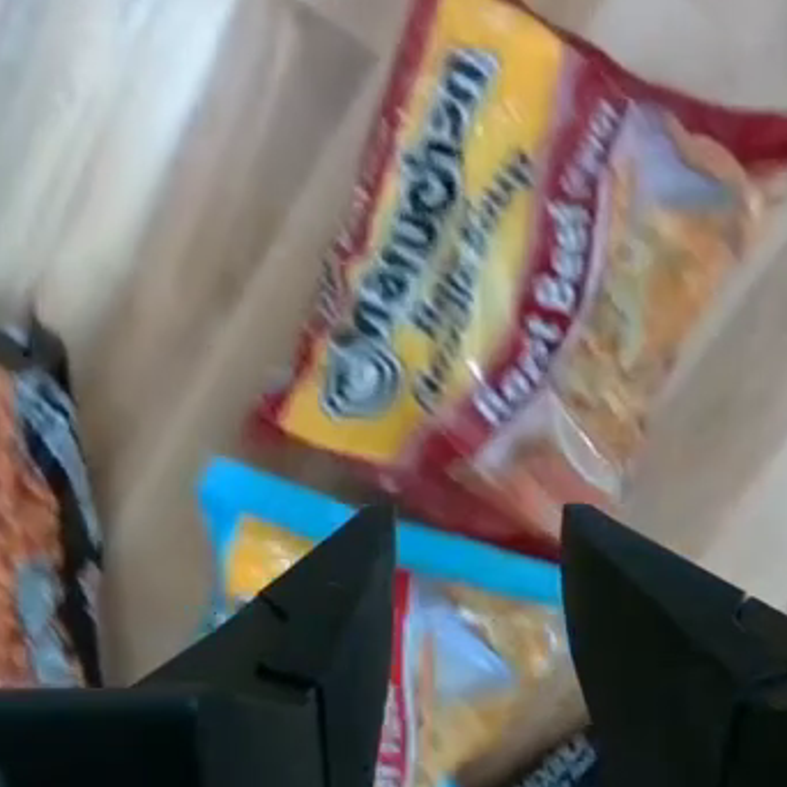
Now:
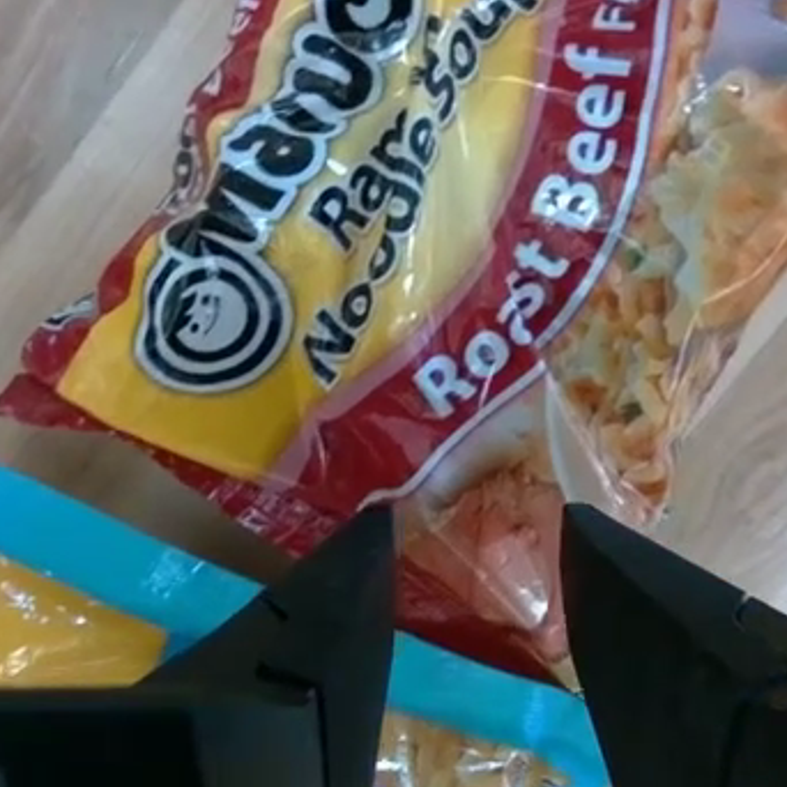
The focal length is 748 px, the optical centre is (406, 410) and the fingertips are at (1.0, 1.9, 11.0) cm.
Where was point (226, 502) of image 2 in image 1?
[377, 477]
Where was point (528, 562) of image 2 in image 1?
[548, 502]
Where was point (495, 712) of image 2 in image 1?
[538, 587]
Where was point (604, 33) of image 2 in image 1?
[570, 195]
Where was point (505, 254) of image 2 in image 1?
[522, 327]
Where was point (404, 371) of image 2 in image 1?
[469, 400]
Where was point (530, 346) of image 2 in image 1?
[541, 379]
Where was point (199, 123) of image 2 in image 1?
[340, 270]
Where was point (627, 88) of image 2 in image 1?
[585, 225]
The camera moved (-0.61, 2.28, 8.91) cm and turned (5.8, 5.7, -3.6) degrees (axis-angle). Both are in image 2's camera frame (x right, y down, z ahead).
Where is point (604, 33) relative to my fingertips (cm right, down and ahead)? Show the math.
Match in image 1: (570, 195)
Lens distortion: small
Without the rotation = (570, 195) rotated by (-5.8, -5.7, 3.6) degrees = (501, 286)
Shift in y = 286 - 33 = 253 px
Pixels from centre = 286 - 410 = -124 px
Depth = (focal length * move down - pixels from centre * move ahead) / shift = (748 * 2.28 - (-124) * 8.91) / 253 = (1705.44 - (-1104.84)) / 253 = 2810.28 / 253 = 11.1 cm
Right of the camera = (x - centre x) * depth / focal length = (604 - 406) * 11.1 / 748 = 2.9 cm
Down from the camera = (y - centre y) * depth / focal length = (33 - 410) * 11.1 / 748 = -5.6 cm
From the fingertips = (right, down, depth) - fingertips = (2.9, -5.6, 11.1) - (1.0, 1.9, 11.0) = (1.9, -7.5, 0.1) cm
Would closing now pinch that exact spot? no
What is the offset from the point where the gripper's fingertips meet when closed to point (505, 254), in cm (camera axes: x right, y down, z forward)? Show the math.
Match in image 1: (522, 327)
Lens distortion: small
Without the rotation = (522, 327) rotated by (-5.8, -5.7, 3.6) degrees = (449, 409)
Shift in y = 409 - 254 = 155 px
Pixels from centre = 409 - 410 = -1 px
Depth = (focal length * move down - pixels from centre * move ahead) / shift = (748 * 2.28 - (-1) * 8.91) / 155 = (1705.44 - (-8.91)) / 155 = 1714.35 / 155 = 11.1 cm
Right of the camera = (x - centre x) * depth / focal length = (505 - 406) * 11.1 / 748 = 1.5 cm
Down from the camera = (y - centre y) * depth / focal length = (254 - 410) * 11.1 / 748 = -2.3 cm
From the fingertips = (right, down, depth) - fingertips = (1.5, -2.3, 11.1) - (1.0, 1.9, 11.0) = (0.5, -4.2, 0.1) cm
Would closing now pinch that exact spot? no
